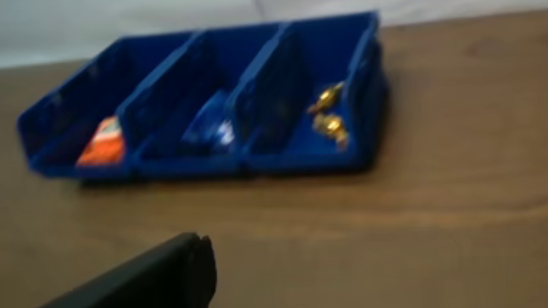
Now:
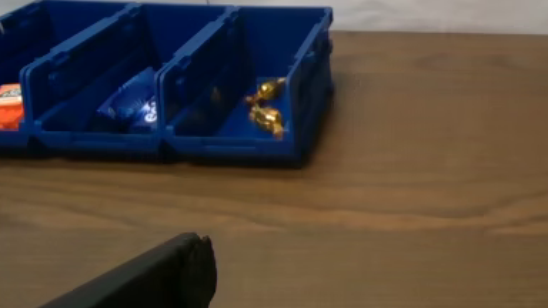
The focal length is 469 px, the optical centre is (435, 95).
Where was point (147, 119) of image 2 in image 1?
[225, 139]
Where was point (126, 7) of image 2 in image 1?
[192, 37]
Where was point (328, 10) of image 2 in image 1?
[375, 14]
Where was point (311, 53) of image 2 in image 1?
[363, 62]
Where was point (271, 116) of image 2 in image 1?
[334, 124]
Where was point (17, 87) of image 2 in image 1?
[114, 123]
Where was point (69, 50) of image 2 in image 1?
[150, 86]
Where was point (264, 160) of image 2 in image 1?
[332, 168]
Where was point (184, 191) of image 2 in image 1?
[266, 204]
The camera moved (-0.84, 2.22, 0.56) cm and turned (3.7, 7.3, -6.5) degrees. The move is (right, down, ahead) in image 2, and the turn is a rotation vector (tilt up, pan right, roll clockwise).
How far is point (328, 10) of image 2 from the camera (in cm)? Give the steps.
Match in image 1: (375, 14)
Lens distortion: small
Without the rotation = (375, 14) rotated by (-3.7, -7.3, 6.5) degrees = (322, 34)
Shift in y = 34 − 10 = 24 px
Pixels from centre = 34 − 95 = -61 px
Depth = (focal length × move down − pixels from centre × move ahead) / shift = (469 × 2.22 − (-61) × 0.56) / 24 = (1041.18 − (-34.16)) / 24 = 1075.34 / 24 = 44.8 cm
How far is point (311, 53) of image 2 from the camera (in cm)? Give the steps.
Match in image 1: (363, 62)
Lens distortion: small
Without the rotation = (363, 62) rotated by (-3.7, -7.3, 6.5) degrees = (303, 80)
Shift in y = 80 − 53 = 27 px
Pixels from centre = 80 − 95 = -15 px
Depth = (focal length × move down − pixels from centre × move ahead) / shift = (469 × 2.22 − (-15) × 0.56) / 27 = (1041.18 − (-8.4)) / 27 = 1049.58 / 27 = 38.9 cm
